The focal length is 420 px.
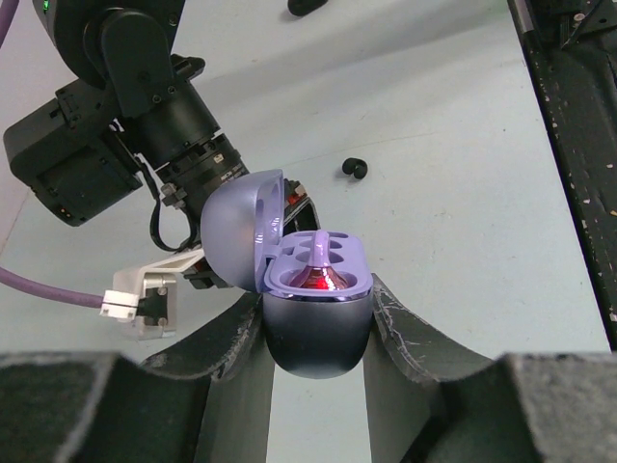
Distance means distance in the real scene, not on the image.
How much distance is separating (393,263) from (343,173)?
120 mm

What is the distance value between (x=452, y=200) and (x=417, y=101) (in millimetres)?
133

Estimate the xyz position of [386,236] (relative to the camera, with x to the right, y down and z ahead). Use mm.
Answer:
(72, 5, 381)

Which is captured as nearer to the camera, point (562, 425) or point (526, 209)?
point (562, 425)

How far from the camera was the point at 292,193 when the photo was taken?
318mm

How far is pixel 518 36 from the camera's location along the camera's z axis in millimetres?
436

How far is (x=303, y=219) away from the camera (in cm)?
33.9

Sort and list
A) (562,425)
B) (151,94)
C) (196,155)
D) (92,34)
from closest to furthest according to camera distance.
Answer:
(562,425), (92,34), (151,94), (196,155)

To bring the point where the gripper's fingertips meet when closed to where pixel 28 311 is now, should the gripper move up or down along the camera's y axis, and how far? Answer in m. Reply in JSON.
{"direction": "down", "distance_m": 0.079}

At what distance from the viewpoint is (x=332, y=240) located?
0.425 ft

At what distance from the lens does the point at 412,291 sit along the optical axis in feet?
1.138

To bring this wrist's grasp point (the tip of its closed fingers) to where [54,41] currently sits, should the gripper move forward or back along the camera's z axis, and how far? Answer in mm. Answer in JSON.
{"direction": "forward", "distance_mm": 60}

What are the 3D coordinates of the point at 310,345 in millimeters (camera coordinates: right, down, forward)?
(1, 23, 84)

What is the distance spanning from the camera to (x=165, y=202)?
0.970 feet

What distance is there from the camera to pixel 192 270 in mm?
293

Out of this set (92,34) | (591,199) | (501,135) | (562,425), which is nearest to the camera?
(562,425)

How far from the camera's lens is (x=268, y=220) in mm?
119

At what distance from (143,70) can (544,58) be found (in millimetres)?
380

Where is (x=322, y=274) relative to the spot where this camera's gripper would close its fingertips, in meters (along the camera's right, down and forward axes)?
(-0.001, -0.008, -0.043)

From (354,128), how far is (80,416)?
0.451 meters

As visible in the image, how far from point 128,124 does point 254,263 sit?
0.216 m

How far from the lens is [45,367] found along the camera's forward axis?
0.035 m

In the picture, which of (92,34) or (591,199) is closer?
(92,34)

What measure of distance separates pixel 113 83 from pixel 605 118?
385mm

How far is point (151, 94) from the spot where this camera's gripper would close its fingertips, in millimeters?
168

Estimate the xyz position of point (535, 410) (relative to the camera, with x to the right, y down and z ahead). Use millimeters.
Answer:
(17, 14, 31)

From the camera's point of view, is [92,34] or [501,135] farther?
[501,135]
